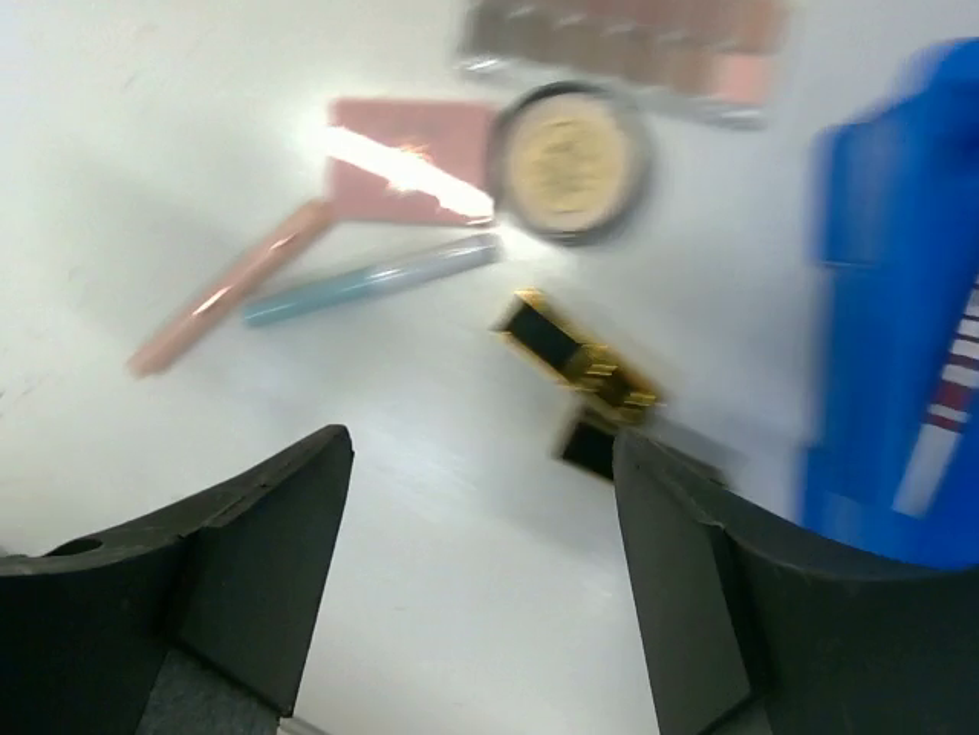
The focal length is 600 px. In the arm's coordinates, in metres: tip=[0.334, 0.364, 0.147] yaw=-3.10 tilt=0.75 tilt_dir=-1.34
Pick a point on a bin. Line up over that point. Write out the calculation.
Bin: at (903, 230)
Going straight down, the gripper lands at: (543, 368)
Gap right in the image ≈ 0.118 m
Gap up in the image ≈ 0.055 m
Image right, in the arm's axes = (cos(yaw), sin(yaw)) = (cos(-3.10), sin(-3.10)) = (-0.999, -0.042)
Image up, in the arm's axes = (-sin(yaw), cos(yaw)) = (0.042, -0.999)
Move = gap right × image right + gap up × image up = 0.118 × (-0.999, -0.042) + 0.055 × (0.042, -0.999) = (-0.116, -0.060) m
Goal = tip + move = (0.334, 0.364) + (-0.116, -0.060) = (0.218, 0.304) m
Length of the move = √((-0.116)² + (-0.060)²) = 0.131 m
Lined up before the move (within 0.02 m)? 0.131 ≥ 0.02, so no
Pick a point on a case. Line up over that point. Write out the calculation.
Case: at (578, 360)
Going straight down, the gripper lands at: (543, 368)
Gap right in the image ≈ 0.017 m
Gap up in the image ≈ 0.006 m
Image right, in the arm's axes = (cos(yaw), sin(yaw)) = (cos(-3.10), sin(-3.10)) = (-0.999, -0.042)
Image up, in the arm's axes = (-sin(yaw), cos(yaw)) = (0.042, -0.999)
Move = gap right × image right + gap up × image up = 0.017 × (-0.999, -0.042) + 0.006 × (0.042, -0.999) = (-0.017, -0.007) m
Goal = tip + move = (0.334, 0.364) + (-0.017, -0.007) = (0.317, 0.357) m
Length of the move = √((-0.017)² + (-0.007)²) = 0.018 m
Lined up before the move (within 0.02 m)? 0.018 < 0.02, so yes
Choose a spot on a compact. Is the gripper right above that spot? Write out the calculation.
Compact: at (569, 161)
Going straight down, the gripper lands at: (543, 368)
Gap right in the image ≈ 0.014 m
Gap up in the image ≈ 0.086 m
Image right, in the arm's axes = (cos(yaw), sin(yaw)) = (cos(-3.10), sin(-3.10)) = (-0.999, -0.042)
Image up, in the arm's axes = (-sin(yaw), cos(yaw)) = (0.042, -0.999)
Move = gap right × image right + gap up × image up = 0.014 × (-0.999, -0.042) + 0.086 × (0.042, -0.999) = (-0.010, -0.087) m
Goal = tip + move = (0.334, 0.364) + (-0.010, -0.087) = (0.324, 0.277) m
Length of the move = √((-0.010)² + (-0.087)²) = 0.088 m
Lined up (within 0.02 m)? 0.088 ≥ 0.02, so no
